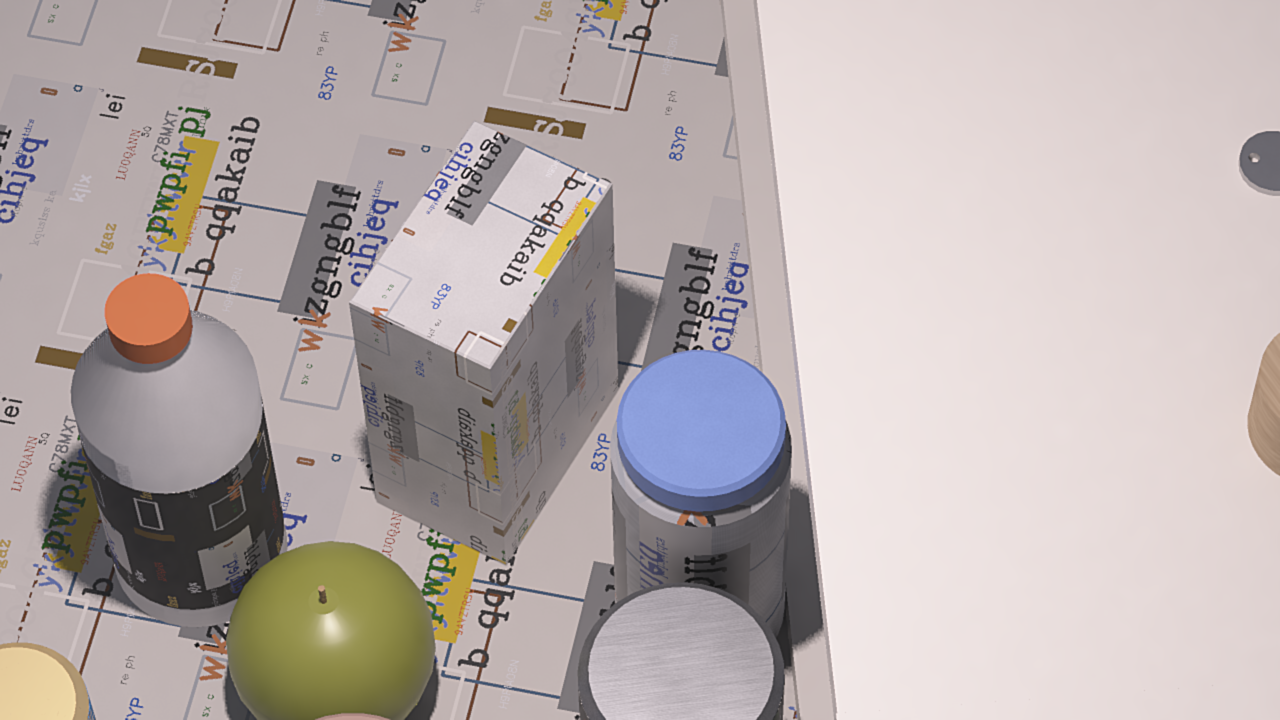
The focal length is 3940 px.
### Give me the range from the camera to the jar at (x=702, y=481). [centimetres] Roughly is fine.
In this image, the depth of the jar at (x=702, y=481) is roughly 139 centimetres.

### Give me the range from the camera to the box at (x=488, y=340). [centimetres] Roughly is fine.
In this image, the depth of the box at (x=488, y=340) is roughly 142 centimetres.

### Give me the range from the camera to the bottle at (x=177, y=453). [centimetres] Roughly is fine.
In this image, the depth of the bottle at (x=177, y=453) is roughly 142 centimetres.

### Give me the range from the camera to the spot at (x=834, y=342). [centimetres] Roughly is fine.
In this image, the depth of the spot at (x=834, y=342) is roughly 138 centimetres.

